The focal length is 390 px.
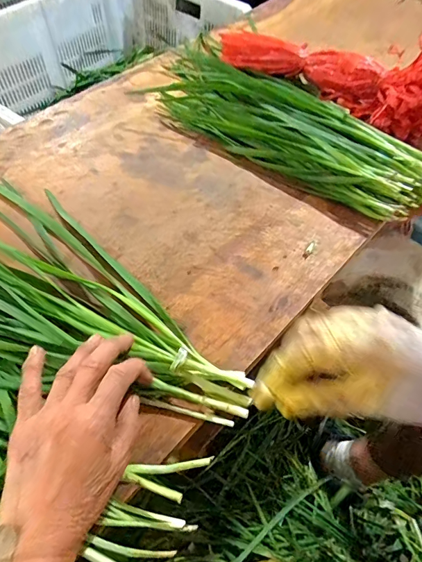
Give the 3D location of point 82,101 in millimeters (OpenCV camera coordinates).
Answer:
(-181, -249, 571)

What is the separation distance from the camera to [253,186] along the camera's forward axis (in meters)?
0.477

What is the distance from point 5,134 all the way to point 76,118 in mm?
93

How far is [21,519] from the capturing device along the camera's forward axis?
0.208m

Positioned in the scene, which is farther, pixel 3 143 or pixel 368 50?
pixel 368 50

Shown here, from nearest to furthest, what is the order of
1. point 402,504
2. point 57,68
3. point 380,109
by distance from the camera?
1. point 380,109
2. point 402,504
3. point 57,68

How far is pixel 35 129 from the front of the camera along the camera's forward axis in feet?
1.744

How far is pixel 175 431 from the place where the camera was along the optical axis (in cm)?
29.8

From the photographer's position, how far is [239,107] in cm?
53.7

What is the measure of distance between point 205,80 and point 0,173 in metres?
0.314

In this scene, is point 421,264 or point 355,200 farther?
point 421,264

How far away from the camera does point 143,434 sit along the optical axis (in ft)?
0.966

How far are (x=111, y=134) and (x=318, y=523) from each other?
639 millimetres

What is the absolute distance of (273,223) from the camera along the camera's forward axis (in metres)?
0.440

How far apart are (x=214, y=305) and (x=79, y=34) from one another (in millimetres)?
1023

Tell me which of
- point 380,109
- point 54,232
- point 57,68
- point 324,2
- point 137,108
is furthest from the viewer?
point 57,68

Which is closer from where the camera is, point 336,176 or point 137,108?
point 336,176

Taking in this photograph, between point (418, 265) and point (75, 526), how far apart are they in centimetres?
82.1

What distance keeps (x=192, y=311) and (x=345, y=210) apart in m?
0.214

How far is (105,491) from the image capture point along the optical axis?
0.772 feet

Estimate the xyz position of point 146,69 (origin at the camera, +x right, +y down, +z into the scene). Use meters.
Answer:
(-0.100, -0.319, 0.626)

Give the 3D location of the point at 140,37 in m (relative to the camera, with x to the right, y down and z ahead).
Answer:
(-0.202, -0.689, 1.181)

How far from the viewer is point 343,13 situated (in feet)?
2.421
